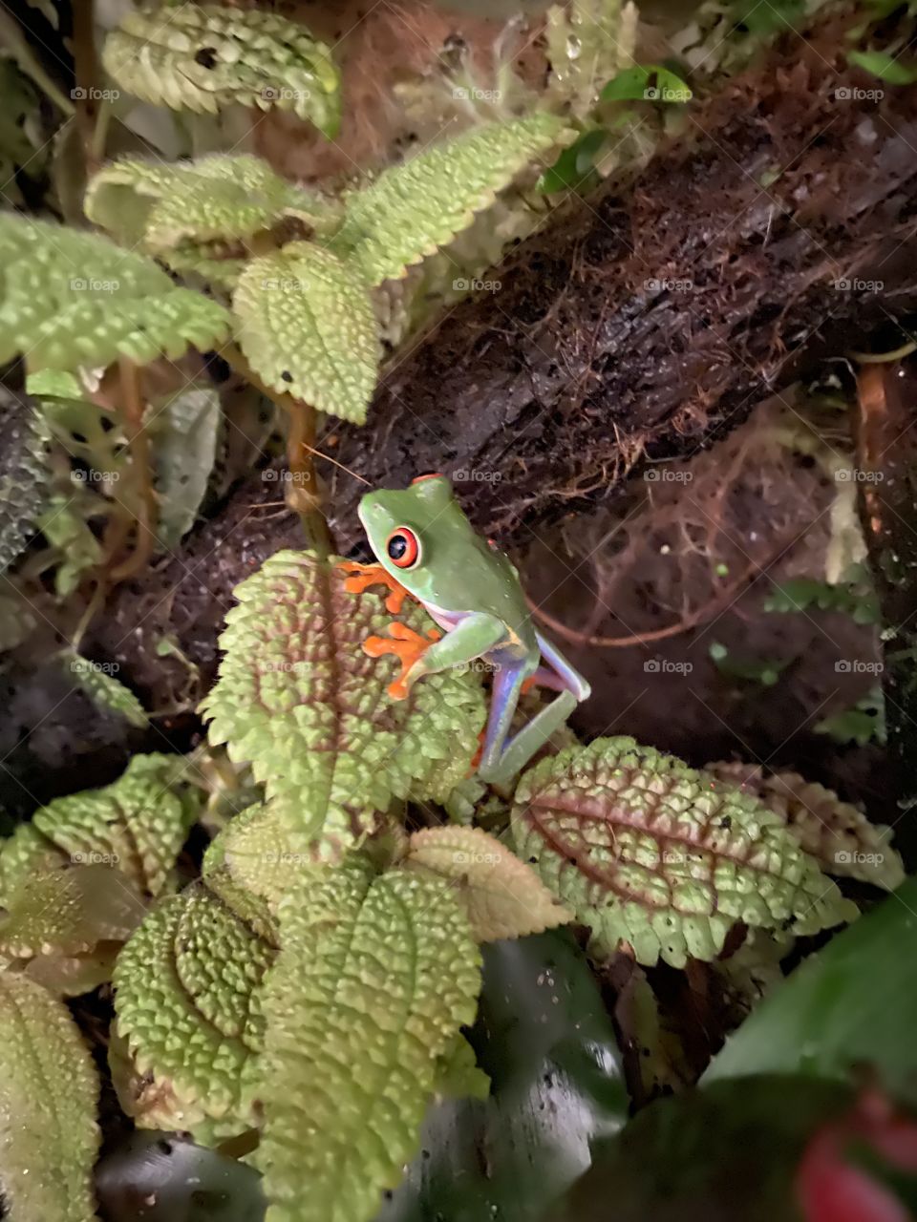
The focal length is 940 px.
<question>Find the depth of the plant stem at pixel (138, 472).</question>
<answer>roughly 0.19 m</answer>
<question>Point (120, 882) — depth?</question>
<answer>roughly 0.17 m</answer>
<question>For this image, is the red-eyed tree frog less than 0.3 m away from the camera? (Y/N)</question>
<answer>Y</answer>
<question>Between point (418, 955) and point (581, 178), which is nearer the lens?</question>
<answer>point (418, 955)</answer>
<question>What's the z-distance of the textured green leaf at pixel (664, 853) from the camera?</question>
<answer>roughly 0.15 m</answer>
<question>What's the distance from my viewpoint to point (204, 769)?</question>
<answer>roughly 0.19 m</answer>
